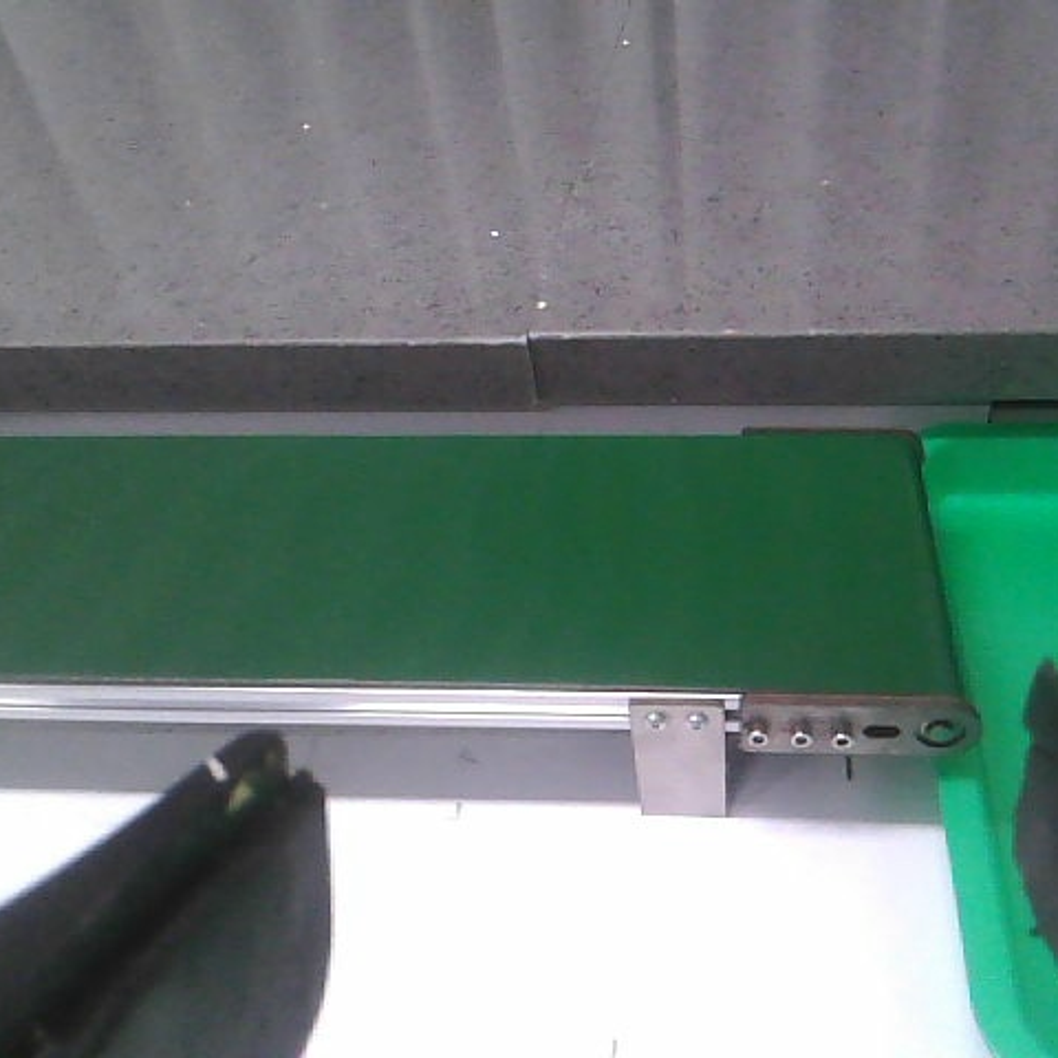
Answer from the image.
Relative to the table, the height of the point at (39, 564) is 7.1 cm.
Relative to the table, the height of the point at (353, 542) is 7.2 cm.
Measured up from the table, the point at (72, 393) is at 6.6 cm.
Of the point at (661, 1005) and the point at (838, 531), the point at (661, 1005) is lower.
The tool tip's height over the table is 26.5 cm.
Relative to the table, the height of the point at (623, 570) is 7.1 cm.
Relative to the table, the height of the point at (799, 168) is 9.0 cm.
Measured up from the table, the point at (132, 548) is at 7.1 cm.
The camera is 36.5 cm above the table.
